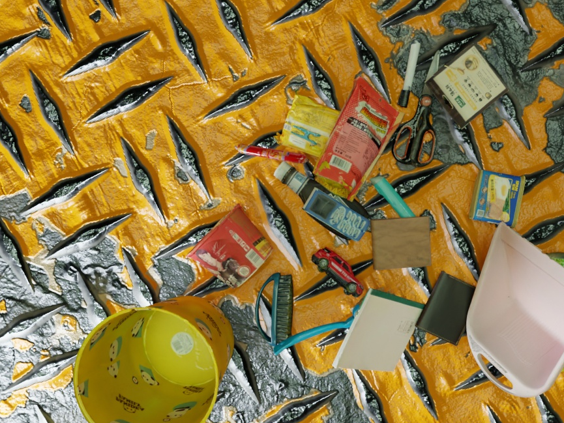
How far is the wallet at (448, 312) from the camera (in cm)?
116.3
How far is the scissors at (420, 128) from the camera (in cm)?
115.2
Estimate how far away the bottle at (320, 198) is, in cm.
115.1
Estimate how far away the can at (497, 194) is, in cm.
113.9
